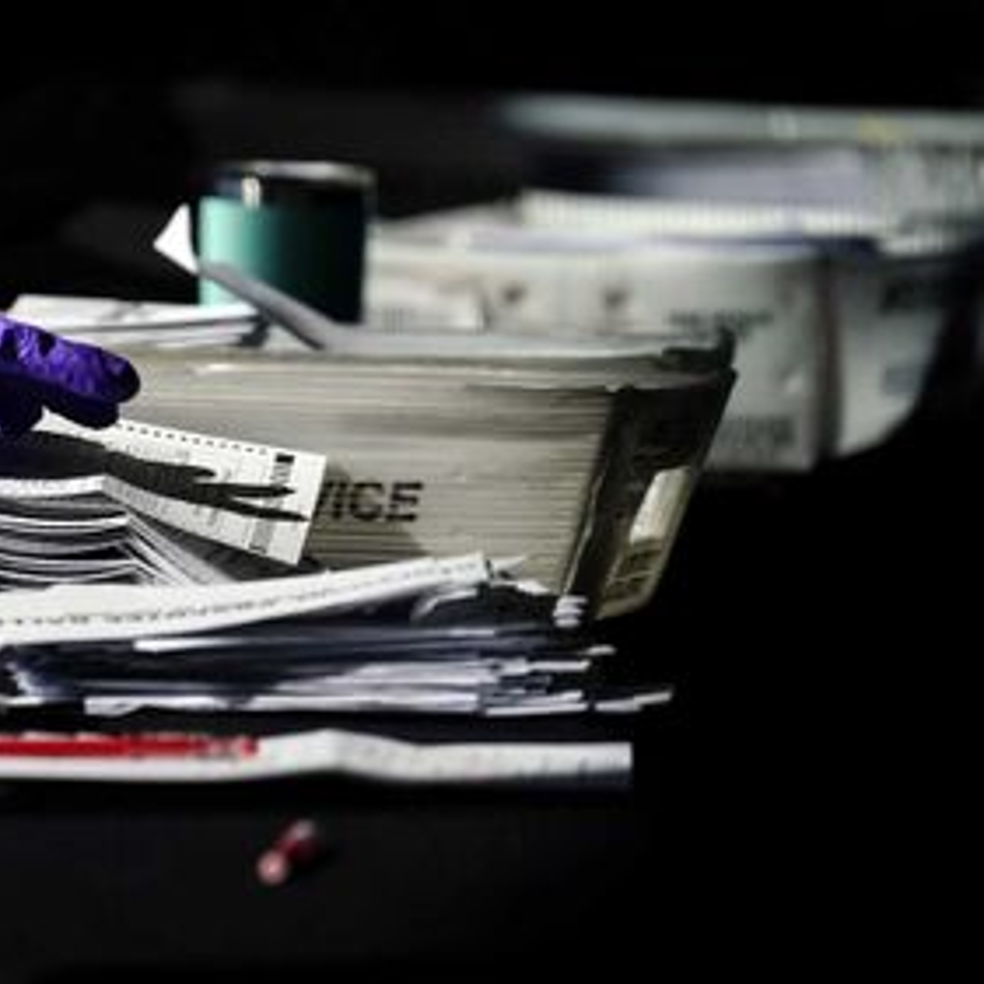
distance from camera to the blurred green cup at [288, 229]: 2.43 m
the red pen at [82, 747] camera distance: 1.57 m
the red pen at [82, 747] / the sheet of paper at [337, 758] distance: 0.10 m
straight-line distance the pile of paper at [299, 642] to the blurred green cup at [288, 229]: 0.80 m
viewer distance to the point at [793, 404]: 2.72 m
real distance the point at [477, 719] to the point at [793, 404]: 1.11 m
